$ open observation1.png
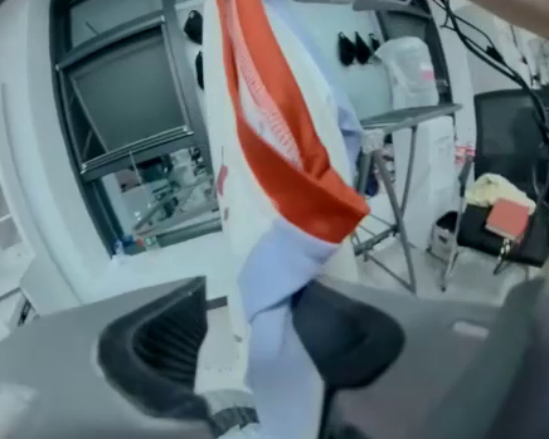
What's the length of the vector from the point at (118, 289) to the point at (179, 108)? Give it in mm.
1282

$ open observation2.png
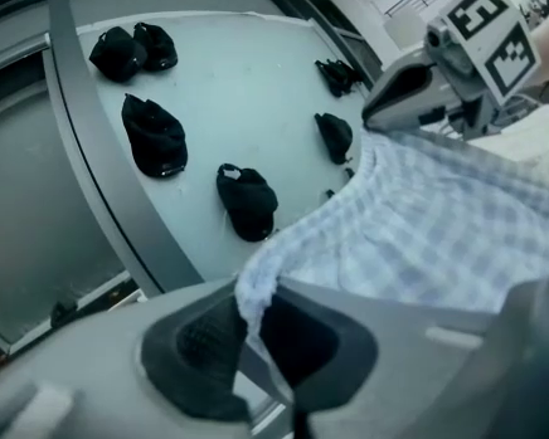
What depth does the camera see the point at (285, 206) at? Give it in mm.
657

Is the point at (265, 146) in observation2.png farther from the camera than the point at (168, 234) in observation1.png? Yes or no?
No.

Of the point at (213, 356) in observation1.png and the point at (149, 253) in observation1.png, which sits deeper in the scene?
point at (149, 253) in observation1.png

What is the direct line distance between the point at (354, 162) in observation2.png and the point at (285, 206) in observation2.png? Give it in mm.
544

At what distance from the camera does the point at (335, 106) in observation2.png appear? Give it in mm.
944

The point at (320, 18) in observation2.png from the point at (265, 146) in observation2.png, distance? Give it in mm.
1344

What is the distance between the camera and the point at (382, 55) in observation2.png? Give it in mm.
1475

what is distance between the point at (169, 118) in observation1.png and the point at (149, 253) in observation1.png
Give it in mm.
983

